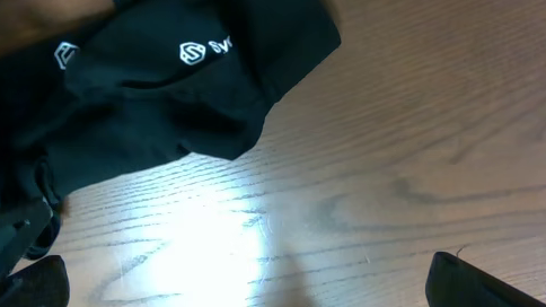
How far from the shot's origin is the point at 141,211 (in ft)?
1.068

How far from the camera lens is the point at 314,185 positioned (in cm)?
33.5

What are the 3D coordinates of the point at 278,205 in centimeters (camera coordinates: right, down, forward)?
(0.4, 4.8, 33.7)

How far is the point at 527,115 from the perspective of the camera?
1.100 feet

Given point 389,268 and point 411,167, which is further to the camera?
point 389,268

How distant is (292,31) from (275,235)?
182mm

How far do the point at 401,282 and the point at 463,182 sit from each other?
0.115m

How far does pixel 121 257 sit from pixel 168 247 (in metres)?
0.047

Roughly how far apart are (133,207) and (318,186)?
0.553ft

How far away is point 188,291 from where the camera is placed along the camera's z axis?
13.96 inches

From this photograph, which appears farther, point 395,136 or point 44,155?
point 395,136

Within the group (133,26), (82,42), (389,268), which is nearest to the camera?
(133,26)

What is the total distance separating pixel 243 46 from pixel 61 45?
0.139m

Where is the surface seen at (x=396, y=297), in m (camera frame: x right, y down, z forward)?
(0.124, 0.145, 0.380)

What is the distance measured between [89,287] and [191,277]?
10.0cm

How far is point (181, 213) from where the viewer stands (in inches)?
13.00

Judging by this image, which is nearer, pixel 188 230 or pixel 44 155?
pixel 44 155

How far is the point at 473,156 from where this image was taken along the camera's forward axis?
0.342 meters

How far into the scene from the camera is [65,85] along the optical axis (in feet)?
0.826

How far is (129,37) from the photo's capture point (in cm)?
24.0

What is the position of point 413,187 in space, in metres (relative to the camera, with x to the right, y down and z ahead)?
(0.128, 0.031, 0.345)

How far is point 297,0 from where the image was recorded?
28.3cm

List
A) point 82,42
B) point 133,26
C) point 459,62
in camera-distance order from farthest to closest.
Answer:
point 459,62 > point 82,42 > point 133,26
